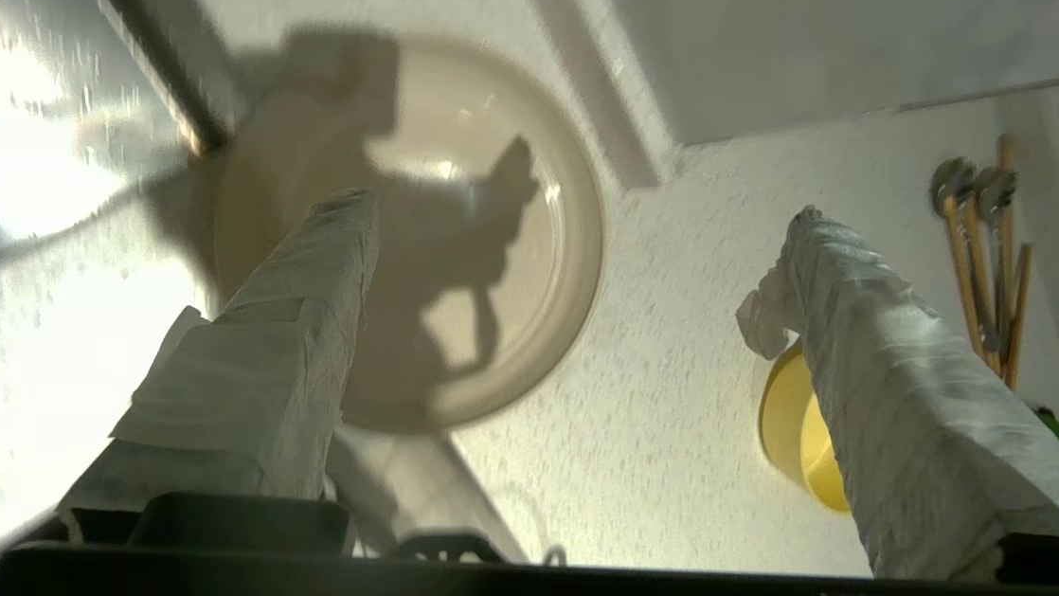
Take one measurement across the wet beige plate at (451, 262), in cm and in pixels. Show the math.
Real span ≈ 21.1 cm
Edges: (286, 87), (551, 368)
Apparent span = √((551 - 286)² + (368 - 87)²) = 386 px
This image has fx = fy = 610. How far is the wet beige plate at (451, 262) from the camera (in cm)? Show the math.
Depth = focal length · real span / apparent span = 610 · 21.1 / 386 = 33.3 cm
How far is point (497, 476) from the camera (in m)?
0.363
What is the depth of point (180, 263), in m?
0.292
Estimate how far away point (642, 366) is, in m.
0.399
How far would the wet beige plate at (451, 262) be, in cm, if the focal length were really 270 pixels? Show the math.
Depth = focal length · real span / apparent span = 270 · 21.1 / 386 = 14.8 cm
